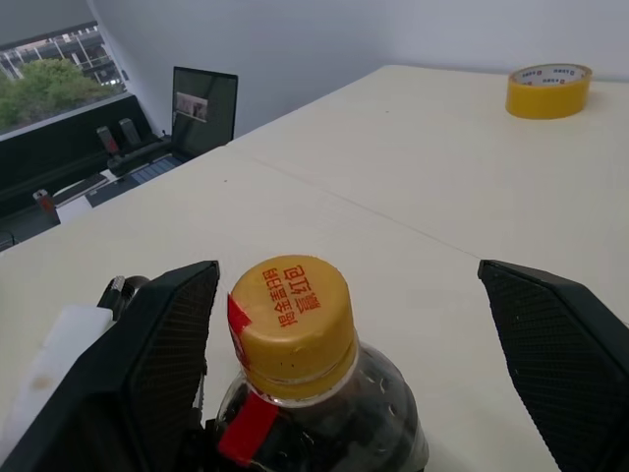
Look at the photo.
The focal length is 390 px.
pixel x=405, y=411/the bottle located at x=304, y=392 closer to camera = The bottle located at x=304, y=392
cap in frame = Yes
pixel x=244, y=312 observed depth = 9.0 cm
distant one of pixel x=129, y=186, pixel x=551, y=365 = Pixel x=129, y=186
